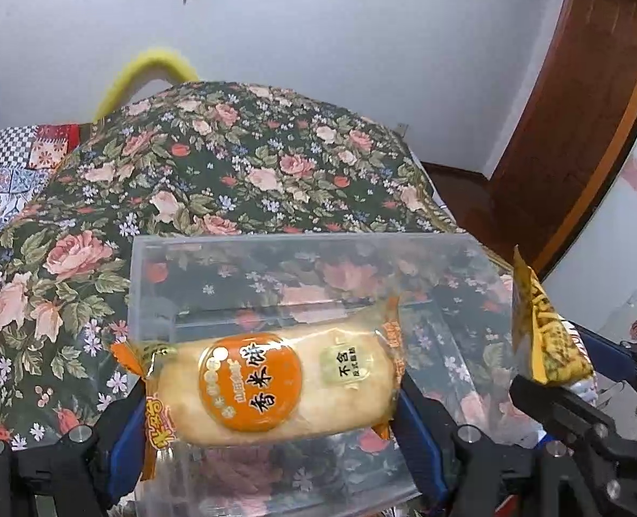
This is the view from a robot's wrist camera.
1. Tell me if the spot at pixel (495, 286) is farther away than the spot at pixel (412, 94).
nope
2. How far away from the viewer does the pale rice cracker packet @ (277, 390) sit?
about 8.9 centimeters
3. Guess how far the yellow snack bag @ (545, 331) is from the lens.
about 10.6 centimeters
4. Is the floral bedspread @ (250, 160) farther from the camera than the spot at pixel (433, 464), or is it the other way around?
the floral bedspread @ (250, 160)
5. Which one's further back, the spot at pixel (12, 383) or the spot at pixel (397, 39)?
the spot at pixel (397, 39)
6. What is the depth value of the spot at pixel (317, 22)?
about 118.0 centimeters
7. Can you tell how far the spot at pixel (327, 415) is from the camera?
about 9.0 centimeters
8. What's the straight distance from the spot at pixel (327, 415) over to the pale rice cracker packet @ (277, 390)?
about 1.7 centimeters
